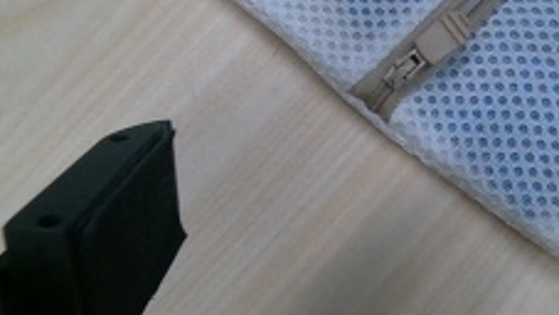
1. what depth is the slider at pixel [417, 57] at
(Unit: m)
0.161 meters
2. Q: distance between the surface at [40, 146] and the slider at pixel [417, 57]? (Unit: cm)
12.1 centimeters
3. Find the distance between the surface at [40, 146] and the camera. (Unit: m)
0.176 meters
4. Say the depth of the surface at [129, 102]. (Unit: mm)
177 millimeters
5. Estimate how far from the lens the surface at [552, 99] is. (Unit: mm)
155 millimeters
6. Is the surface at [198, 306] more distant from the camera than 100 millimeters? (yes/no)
yes
